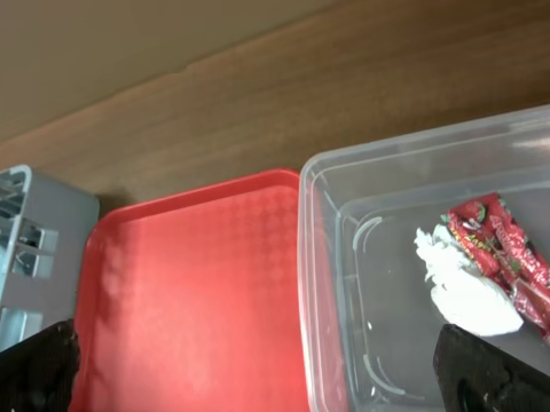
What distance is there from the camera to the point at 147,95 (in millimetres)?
539

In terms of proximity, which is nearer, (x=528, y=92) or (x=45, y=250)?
(x=528, y=92)

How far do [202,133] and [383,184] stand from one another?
0.822 feet

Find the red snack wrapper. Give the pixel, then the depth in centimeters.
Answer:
[523,284], 27.7 centimeters

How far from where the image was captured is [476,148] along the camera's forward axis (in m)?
0.252

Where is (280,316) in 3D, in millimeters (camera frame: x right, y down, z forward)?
(4, 102, 343)

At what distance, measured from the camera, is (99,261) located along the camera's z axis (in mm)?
443

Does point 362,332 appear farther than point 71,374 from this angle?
Yes

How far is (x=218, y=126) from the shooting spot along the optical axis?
464 mm

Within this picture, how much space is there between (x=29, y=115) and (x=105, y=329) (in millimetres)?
412

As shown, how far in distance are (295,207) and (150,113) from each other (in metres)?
0.277

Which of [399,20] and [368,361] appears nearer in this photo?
[368,361]

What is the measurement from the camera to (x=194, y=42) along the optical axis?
1.635ft

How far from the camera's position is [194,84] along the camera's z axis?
51.1 centimetres

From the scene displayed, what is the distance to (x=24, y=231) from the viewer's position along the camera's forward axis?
387 millimetres

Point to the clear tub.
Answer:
(353, 218)

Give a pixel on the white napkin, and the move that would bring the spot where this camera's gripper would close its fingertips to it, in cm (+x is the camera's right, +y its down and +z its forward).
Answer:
(471, 290), offset (13.9, 2.3, 16.5)

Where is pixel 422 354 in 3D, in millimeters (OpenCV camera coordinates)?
(114, 115, 293)

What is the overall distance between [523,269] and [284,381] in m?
0.207

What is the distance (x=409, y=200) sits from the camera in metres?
0.336
